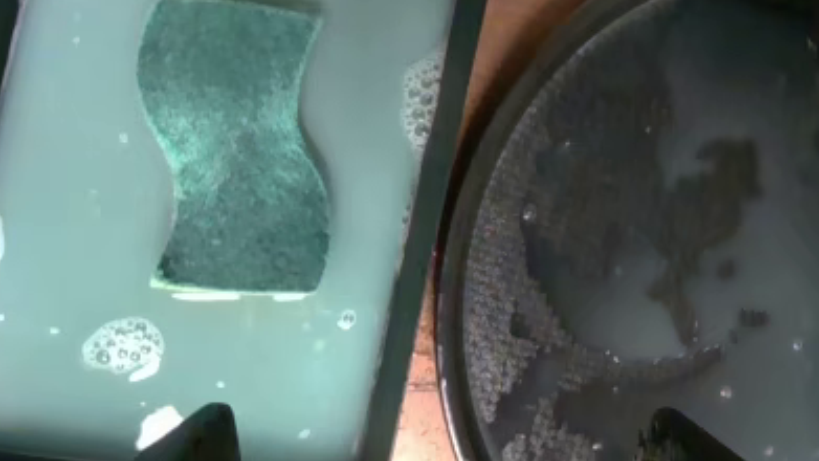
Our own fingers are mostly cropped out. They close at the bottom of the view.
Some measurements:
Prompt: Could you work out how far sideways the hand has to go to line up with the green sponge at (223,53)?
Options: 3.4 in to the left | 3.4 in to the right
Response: 3.4 in to the left

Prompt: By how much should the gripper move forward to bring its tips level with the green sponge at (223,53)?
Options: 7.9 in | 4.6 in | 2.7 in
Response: 7.9 in

